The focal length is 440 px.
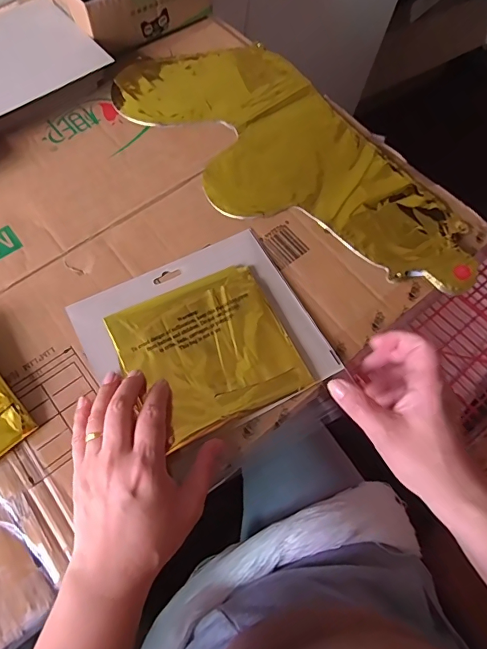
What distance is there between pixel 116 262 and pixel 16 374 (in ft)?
0.446

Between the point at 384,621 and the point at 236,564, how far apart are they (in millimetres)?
161

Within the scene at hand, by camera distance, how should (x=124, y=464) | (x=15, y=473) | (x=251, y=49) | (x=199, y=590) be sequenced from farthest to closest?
(x=251, y=49) → (x=199, y=590) → (x=15, y=473) → (x=124, y=464)

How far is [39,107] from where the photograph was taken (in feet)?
1.626

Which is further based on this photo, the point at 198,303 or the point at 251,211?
the point at 251,211

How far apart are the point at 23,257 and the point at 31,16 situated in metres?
0.339

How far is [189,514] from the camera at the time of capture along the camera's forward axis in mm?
317

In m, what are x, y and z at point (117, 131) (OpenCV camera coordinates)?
(-0.146, -0.224, 0.488)

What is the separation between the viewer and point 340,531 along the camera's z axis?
0.501m

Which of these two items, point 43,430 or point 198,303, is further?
point 198,303

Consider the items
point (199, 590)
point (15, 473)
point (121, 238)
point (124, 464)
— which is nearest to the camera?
point (124, 464)

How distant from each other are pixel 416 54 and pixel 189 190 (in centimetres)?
146.7

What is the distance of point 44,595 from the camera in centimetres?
31.4

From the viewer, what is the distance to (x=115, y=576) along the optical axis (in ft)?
0.915

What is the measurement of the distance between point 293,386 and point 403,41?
155.5cm

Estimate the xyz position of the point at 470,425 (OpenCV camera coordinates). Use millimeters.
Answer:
(396, 175, 821)

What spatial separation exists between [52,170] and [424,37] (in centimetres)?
155.5

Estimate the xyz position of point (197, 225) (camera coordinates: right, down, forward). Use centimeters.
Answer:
(-4.8, -10.2, 44.4)

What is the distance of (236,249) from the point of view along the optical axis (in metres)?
0.436

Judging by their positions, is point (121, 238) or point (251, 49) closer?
point (121, 238)

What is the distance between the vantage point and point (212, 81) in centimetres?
52.9

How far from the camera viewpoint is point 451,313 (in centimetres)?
91.1

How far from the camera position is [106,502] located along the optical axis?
0.291 meters
